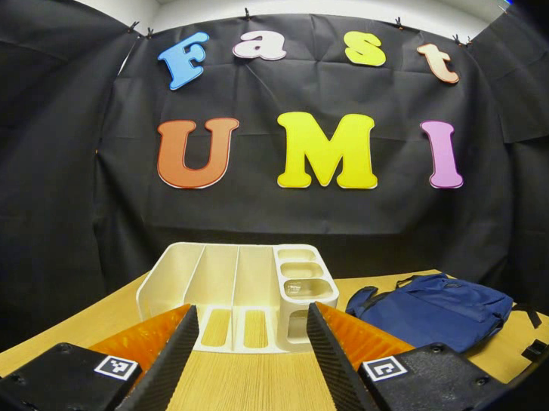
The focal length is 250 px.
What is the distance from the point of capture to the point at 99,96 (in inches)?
28.50

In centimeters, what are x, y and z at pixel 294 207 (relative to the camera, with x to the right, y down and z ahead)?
(6.7, 0.6, 81.4)

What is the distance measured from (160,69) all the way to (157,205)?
0.703 m

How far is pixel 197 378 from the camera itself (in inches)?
10.53

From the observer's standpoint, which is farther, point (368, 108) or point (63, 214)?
point (368, 108)

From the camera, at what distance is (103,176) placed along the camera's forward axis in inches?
30.22

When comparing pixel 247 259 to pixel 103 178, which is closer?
pixel 247 259

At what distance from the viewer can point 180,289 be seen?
51.5cm

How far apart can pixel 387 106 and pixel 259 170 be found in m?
0.591

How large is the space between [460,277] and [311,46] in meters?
1.281

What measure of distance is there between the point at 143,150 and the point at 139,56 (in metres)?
0.610

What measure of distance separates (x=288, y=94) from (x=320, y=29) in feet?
1.679

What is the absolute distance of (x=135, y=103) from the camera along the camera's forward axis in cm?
80.1

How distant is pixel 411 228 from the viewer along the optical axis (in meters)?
0.778

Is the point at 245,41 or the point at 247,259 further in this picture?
the point at 245,41

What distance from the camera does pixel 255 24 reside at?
0.878 metres

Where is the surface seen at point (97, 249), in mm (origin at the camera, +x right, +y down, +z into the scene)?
(-685, 194, 741)

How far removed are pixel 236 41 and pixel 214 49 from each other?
108 mm

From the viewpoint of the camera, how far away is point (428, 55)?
758 millimetres

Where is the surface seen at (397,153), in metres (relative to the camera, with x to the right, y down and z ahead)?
(0.458, -0.217, 0.796)

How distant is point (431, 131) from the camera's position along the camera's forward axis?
77.2cm
